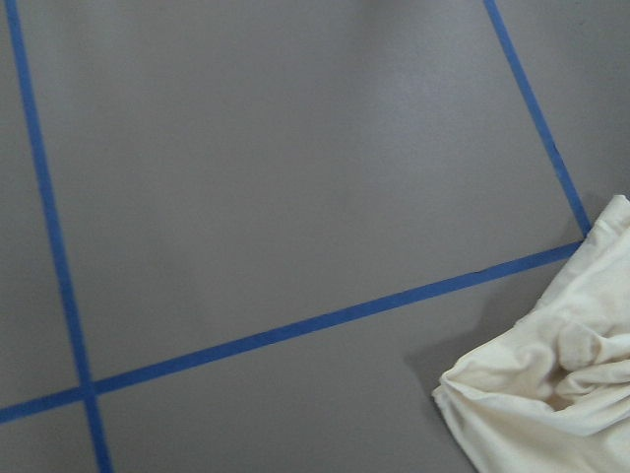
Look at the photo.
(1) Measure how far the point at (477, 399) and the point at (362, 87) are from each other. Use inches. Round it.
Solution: About 10 in.
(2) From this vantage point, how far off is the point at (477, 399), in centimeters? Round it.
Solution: It's roughly 32 cm from the lens.
